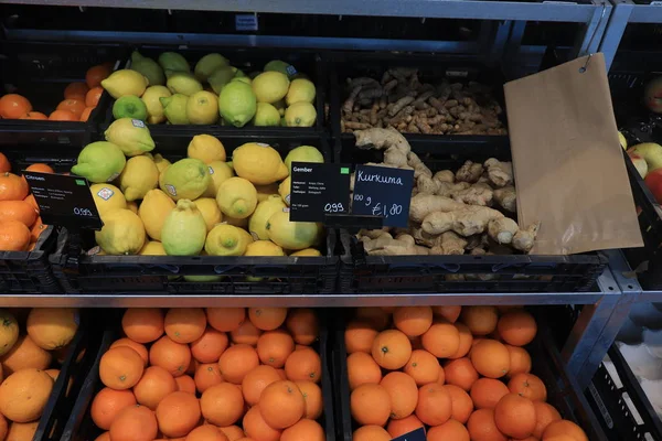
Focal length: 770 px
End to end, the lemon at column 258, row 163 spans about 9.4 centimetres.
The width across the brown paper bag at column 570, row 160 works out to 16.4 centimetres.
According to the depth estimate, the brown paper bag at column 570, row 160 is 118.3 centimetres from the camera.
